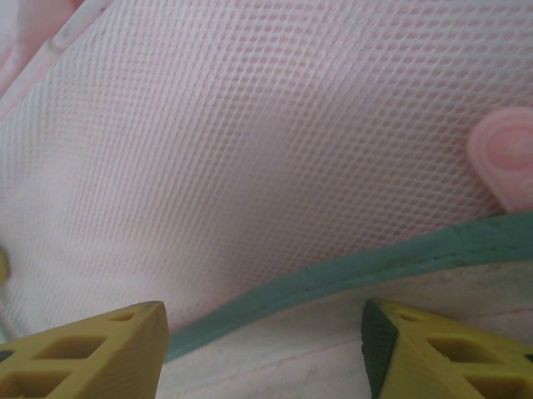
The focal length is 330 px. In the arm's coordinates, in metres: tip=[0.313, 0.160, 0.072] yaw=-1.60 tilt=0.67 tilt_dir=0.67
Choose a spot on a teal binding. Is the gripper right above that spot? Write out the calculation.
Teal binding: pixel (333, 278)
Where the gripper would land: (279, 316)
Gap right in the picture ≈ 0.017 m
Gap up in the picture ≈ 0.012 m
Picture right, in the arm's axes = (cos(yaw), sin(yaw)) = (cos(-1.60), sin(-1.60)) = (-0.029, -1.000)
Picture up, in the arm's axes = (-sin(yaw), cos(yaw)) = (1.000, -0.029)
Move = gap right × picture right + gap up × picture up = 0.017 × (-0.029, -1.000) + 0.012 × (1.000, -0.029) = (0.012, -0.017) m
Target = tip + move = (0.313, 0.160) + (0.012, -0.017) = (0.325, 0.143) m
Distance to move = √(0.012² + (-0.017)²) = 0.021 m
Lined up (within 0.02 m)? 0.021 ≥ 0.02, so no
